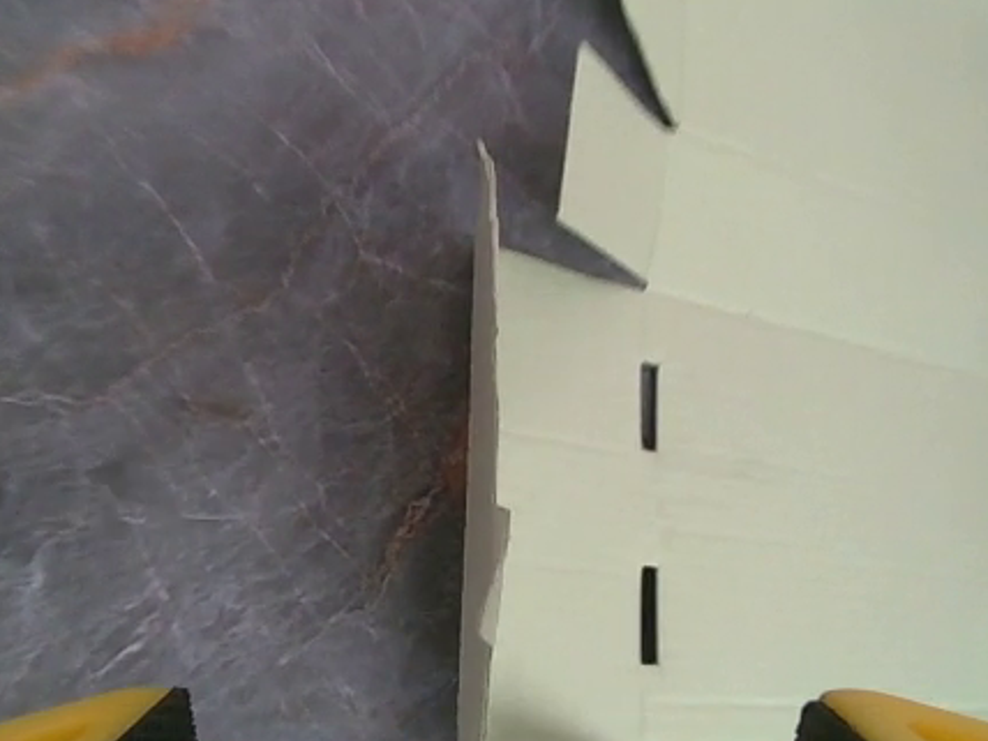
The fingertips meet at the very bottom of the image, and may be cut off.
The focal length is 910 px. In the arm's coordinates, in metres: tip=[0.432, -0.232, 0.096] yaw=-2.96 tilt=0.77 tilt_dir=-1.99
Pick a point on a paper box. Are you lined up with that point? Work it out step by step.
Paper box: at (843, 368)
Going straight down, the gripper lands at: (289, 653)
Offset right in the picture ≈ 0.143 m
Offset up in the picture ≈ 0.062 m
Picture right, in the arm's axes = (cos(yaw), sin(yaw)) = (cos(-2.96), sin(-2.96)) = (-0.984, -0.181)
Picture up, in the arm's axes = (-sin(yaw), cos(yaw)) = (0.181, -0.984)
Move = offset right · picture right + offset up · picture up = 0.143 · (-0.984, -0.181) + 0.062 · (0.181, -0.984) = (-0.129, -0.087) m
Goal = tip + move = (0.432, -0.232) + (-0.129, -0.087) = (0.303, -0.319) m
Distance to move = √((-0.129)² + (-0.087)²) = 0.156 m
Lined up (within 0.02 m)? 0.156 ≥ 0.02, so no
